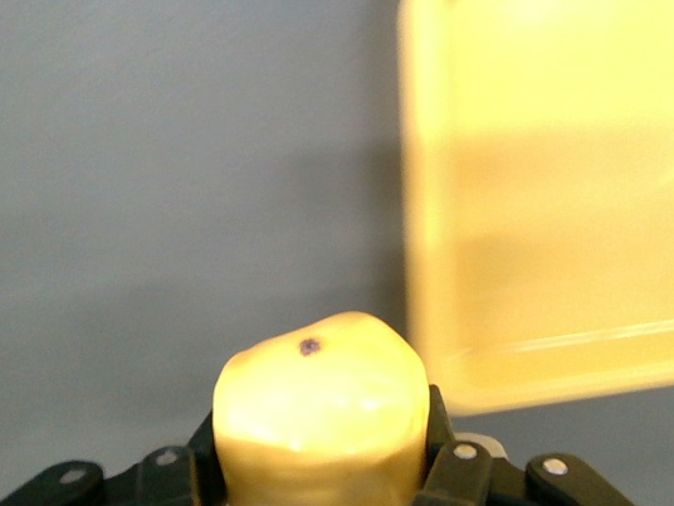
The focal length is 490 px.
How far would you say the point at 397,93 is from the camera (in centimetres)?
26.2

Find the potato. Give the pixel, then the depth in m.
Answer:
(321, 424), 0.120 m

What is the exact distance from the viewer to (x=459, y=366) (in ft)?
1.03

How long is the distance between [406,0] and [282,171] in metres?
0.11

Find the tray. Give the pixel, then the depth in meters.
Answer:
(429,254), 0.269 meters

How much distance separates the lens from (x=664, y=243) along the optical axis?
0.997 ft

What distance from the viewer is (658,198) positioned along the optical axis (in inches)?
11.51

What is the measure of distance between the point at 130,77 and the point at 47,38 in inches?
1.58

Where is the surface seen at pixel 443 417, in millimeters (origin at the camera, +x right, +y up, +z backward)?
(30, -46, -136)

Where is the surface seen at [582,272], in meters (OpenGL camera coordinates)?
(0.159, -0.013, -0.305)

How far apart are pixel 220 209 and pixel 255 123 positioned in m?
0.05

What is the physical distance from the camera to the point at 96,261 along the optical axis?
28.3 cm

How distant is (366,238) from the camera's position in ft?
0.95

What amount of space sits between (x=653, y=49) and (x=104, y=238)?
32.5 centimetres

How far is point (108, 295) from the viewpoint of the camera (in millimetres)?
291

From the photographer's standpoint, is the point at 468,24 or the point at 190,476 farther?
the point at 468,24

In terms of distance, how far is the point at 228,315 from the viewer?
301 millimetres

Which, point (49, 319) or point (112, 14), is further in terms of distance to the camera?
point (49, 319)

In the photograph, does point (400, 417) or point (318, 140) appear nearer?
point (400, 417)
